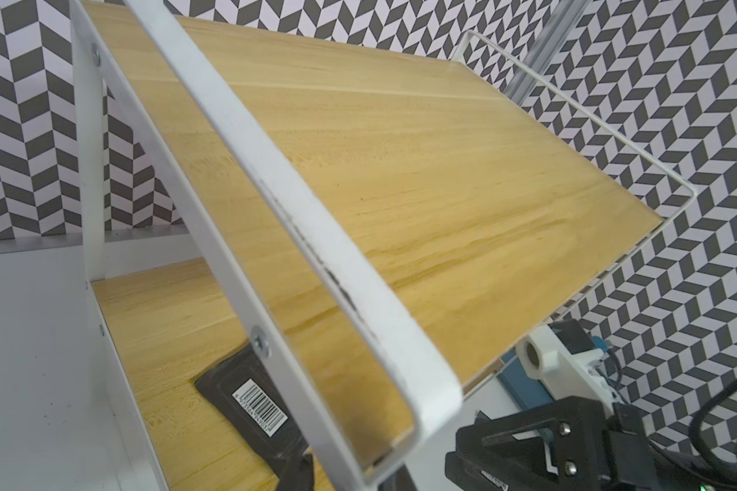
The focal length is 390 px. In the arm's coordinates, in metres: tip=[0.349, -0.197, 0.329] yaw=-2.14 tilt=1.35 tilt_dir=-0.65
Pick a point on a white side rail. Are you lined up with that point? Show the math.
White side rail: at (421, 376)
Going straight down, the gripper lands at: (318, 453)
Gap right in the picture ≈ 0.004 m
Gap up in the picture ≈ -0.002 m
Picture right, in the arm's axes = (cos(yaw), sin(yaw)) = (cos(-2.14), sin(-2.14)) = (-0.539, -0.842)
Picture up, in the arm's axes = (-sin(yaw), cos(yaw)) = (0.842, -0.539)
Move = gap right × picture right + gap up × picture up = 0.004 × (-0.539, -0.842) + (-0.002) × (0.842, -0.539) = (-0.004, -0.002) m
New position = tip + move = (0.349, -0.197) + (-0.004, -0.002) = (0.345, -0.199) m
Length of the move = √((-0.004)² + (-0.002)²) = 0.004 m
Lined up (within 0.02 m)? 0.004 < 0.02, so yes
